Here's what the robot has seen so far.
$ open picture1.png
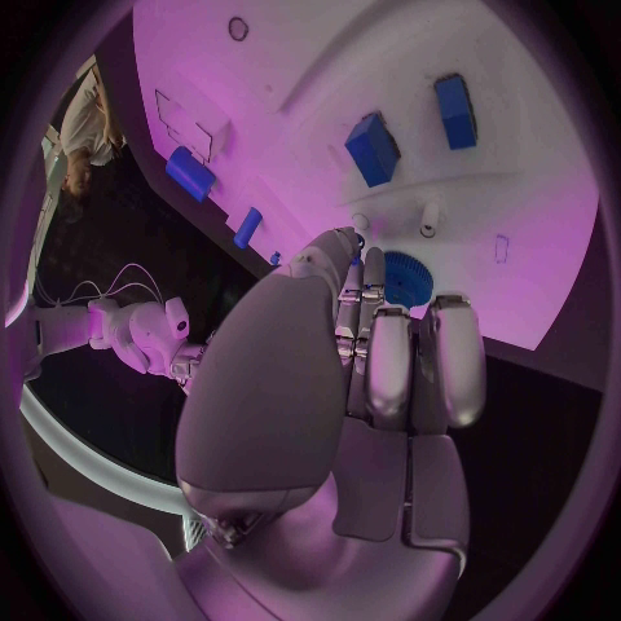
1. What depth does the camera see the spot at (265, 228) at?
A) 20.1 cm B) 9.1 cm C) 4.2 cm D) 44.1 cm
A) 20.1 cm
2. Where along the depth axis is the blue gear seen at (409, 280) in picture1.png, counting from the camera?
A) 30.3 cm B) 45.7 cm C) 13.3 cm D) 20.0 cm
C) 13.3 cm
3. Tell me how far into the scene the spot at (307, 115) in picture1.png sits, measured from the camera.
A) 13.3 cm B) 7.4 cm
B) 7.4 cm
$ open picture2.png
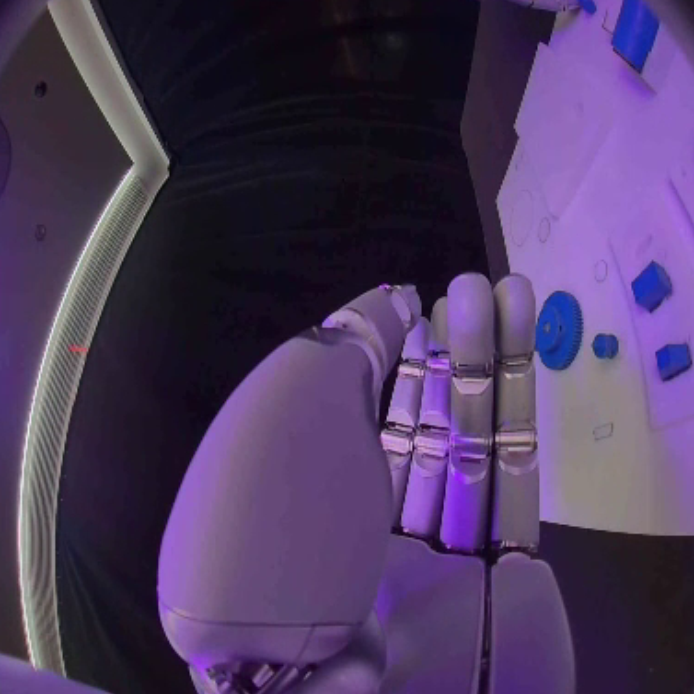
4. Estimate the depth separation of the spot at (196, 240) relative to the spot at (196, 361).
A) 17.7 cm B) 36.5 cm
A) 17.7 cm
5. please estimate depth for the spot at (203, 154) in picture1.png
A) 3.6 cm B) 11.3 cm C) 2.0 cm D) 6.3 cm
B) 11.3 cm
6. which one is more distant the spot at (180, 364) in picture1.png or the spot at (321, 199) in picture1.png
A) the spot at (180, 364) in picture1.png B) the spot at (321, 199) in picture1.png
A) the spot at (180, 364) in picture1.png
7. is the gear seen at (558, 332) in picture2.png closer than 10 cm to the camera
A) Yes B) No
B) No
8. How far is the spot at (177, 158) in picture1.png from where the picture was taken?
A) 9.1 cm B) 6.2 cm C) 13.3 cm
C) 13.3 cm
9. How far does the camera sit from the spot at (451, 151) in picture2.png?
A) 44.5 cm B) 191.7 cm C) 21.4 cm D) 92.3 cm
D) 92.3 cm
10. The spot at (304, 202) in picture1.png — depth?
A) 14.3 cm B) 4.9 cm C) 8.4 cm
A) 14.3 cm
